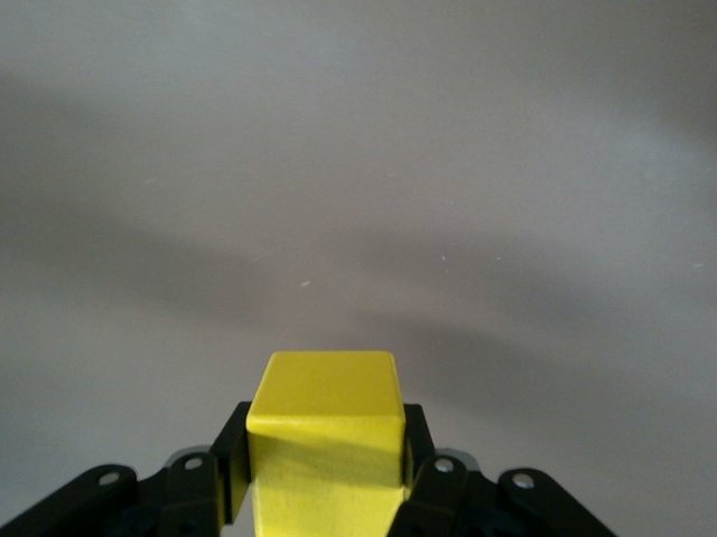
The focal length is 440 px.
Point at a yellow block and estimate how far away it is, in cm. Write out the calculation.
Location: (327, 431)
Edge pixels: (249, 444), (403, 444)
Size in pixels = 403 - 249 = 154 px
Physical size ≈ 4.8 cm
Depth = focal length × physical size / size in pixels = 440 × 4.8 / 154 = 13.7 cm
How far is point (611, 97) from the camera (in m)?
0.28
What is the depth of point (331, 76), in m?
0.28
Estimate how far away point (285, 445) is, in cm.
13.4
